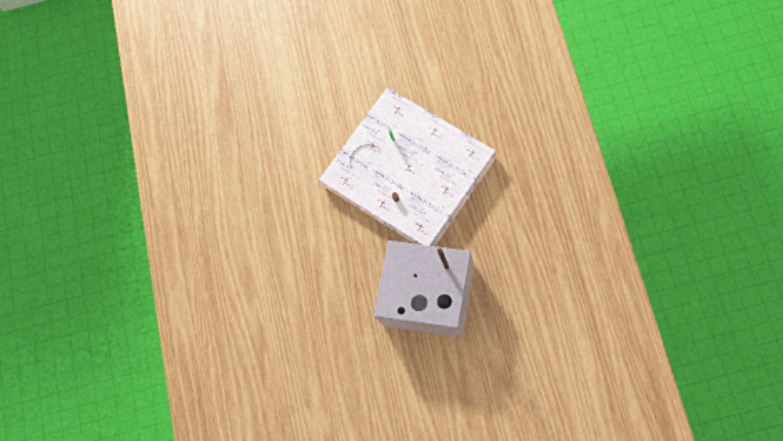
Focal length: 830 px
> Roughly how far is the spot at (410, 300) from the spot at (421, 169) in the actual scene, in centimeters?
18 cm.
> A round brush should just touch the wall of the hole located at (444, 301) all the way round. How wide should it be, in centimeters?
2 cm.
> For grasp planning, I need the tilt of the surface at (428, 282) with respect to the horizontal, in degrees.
0°.
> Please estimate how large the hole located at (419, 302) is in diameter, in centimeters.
2 cm.
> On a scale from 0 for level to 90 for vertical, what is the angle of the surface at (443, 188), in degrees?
0°.
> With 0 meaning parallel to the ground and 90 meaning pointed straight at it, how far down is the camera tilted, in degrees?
69°.
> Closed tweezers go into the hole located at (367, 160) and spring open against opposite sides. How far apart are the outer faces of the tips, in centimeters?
5 cm.
